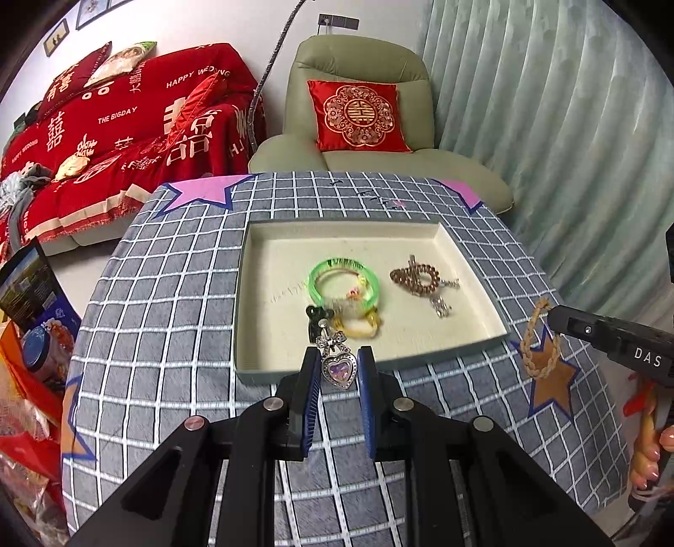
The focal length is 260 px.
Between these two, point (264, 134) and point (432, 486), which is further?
point (264, 134)

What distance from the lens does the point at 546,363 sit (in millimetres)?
263

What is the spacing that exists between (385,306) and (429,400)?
118 mm

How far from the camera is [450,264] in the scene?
36.1 centimetres

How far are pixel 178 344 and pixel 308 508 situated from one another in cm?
20.1

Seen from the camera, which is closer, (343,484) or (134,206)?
(343,484)

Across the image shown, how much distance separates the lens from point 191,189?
438 millimetres

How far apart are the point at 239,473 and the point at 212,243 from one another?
34.7 centimetres

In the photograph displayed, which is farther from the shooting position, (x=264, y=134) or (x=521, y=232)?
(x=264, y=134)

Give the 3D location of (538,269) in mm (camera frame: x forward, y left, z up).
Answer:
(399, -387, 35)

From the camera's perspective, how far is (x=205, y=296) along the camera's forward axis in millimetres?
275

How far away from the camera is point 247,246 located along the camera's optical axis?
0.309 m

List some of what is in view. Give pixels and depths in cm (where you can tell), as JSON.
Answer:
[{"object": "purple stone", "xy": [337, 371], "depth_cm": 12.5}, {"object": "red cushion", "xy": [358, 114], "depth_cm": 90.7}, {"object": "brown coil", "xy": [415, 278], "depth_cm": 31.6}, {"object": "red sofa", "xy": [127, 139]}, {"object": "grey-green tray", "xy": [476, 290], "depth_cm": 31.0}, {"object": "silver charm", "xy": [440, 305], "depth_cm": 30.2}]

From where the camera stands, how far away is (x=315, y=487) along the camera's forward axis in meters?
0.164

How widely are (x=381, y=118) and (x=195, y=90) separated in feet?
2.640

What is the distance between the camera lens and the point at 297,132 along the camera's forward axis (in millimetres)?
1008

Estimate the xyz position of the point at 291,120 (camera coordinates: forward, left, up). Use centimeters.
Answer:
(100.4, 22.2, 77.1)

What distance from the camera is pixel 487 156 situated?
973mm
